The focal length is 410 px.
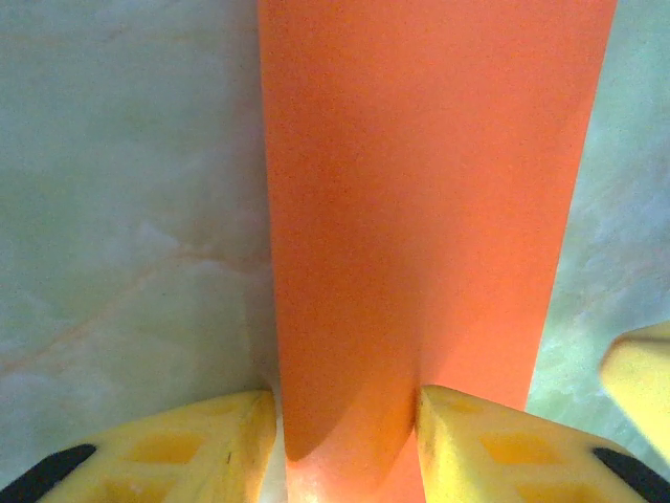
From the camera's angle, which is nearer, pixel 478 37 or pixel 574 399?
pixel 478 37

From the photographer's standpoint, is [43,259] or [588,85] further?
[588,85]

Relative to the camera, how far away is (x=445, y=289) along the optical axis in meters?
0.101

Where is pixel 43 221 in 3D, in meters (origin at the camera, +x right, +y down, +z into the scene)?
(-0.044, -0.004, 0.061)

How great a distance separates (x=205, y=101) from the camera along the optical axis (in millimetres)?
66

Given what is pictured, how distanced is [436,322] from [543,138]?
53mm

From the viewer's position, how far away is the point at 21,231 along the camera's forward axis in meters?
0.060

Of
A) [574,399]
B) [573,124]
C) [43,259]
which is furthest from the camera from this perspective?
[574,399]

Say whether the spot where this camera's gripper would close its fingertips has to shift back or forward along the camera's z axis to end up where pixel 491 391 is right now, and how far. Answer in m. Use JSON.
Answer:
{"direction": "forward", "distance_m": 0.030}

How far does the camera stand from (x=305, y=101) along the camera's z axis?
0.072 m

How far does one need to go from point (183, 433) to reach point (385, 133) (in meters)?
0.066

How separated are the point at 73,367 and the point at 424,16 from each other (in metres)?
0.089

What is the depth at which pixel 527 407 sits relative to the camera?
0.144 meters

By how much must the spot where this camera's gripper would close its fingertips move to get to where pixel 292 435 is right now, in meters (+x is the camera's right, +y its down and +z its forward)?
(-0.011, 0.014, 0.002)

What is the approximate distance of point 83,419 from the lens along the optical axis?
74 mm

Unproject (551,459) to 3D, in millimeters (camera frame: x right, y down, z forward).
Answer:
(33, 32, 62)

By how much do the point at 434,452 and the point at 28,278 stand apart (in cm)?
7.6

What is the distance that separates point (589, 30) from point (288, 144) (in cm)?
8.0

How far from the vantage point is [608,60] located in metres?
0.103

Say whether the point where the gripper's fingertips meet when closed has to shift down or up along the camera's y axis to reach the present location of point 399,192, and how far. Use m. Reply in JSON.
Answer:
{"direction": "up", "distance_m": 0.042}

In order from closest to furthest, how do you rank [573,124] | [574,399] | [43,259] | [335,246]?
[43,259], [335,246], [573,124], [574,399]

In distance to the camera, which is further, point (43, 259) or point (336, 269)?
point (336, 269)

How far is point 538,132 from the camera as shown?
100 millimetres

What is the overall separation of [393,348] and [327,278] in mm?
26

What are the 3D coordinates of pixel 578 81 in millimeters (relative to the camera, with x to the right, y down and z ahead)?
(60, -42, 101)

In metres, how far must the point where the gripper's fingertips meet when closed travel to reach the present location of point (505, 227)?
0.056

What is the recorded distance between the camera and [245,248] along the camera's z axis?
0.077 meters
